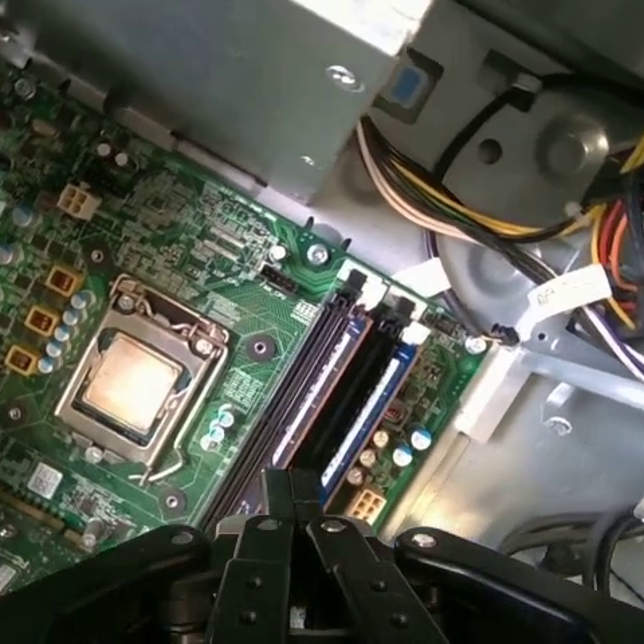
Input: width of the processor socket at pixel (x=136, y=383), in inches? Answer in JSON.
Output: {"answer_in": 2.0}
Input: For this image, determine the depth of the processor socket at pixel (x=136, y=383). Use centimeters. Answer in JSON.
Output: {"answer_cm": 21.3}
